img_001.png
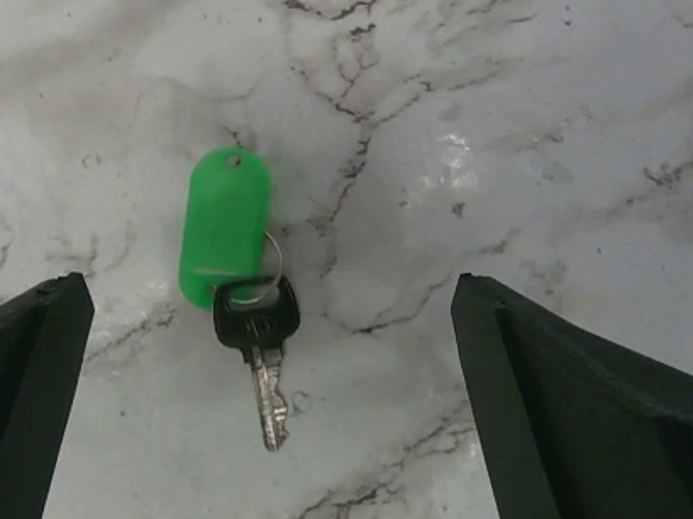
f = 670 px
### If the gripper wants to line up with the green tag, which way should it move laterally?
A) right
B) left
B

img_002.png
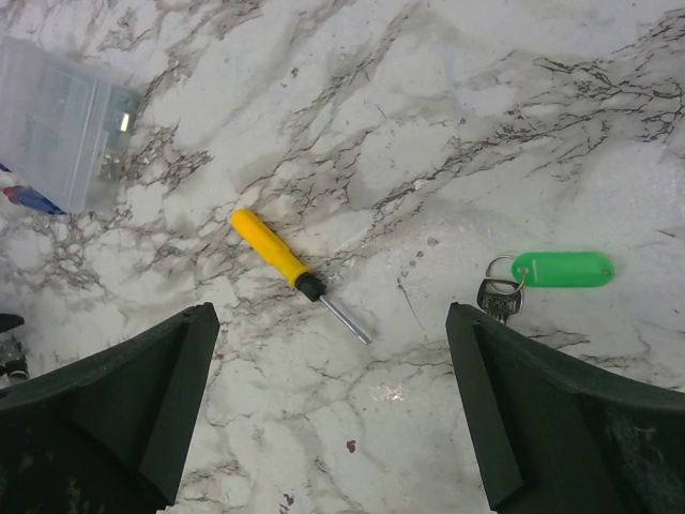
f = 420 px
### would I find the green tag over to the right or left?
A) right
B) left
A

